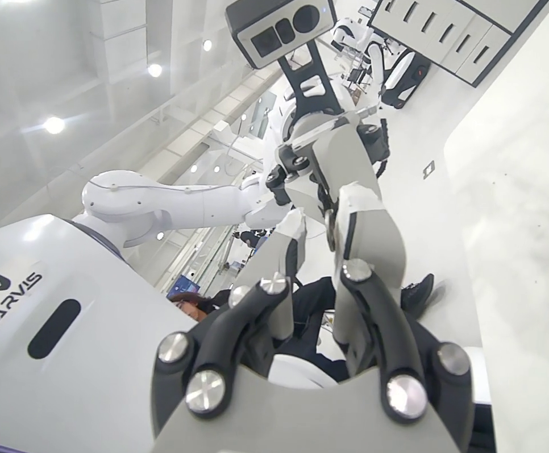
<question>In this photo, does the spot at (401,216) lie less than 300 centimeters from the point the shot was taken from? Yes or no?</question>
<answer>Yes</answer>
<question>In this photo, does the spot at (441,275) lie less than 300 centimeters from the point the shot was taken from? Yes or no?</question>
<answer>Yes</answer>
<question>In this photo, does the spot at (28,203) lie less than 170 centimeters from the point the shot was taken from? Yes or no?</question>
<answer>No</answer>
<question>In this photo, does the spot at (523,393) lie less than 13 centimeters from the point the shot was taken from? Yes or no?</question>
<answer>No</answer>
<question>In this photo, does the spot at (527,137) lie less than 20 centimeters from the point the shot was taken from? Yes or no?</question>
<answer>No</answer>
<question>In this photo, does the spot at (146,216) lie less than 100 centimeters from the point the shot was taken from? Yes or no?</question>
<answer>Yes</answer>
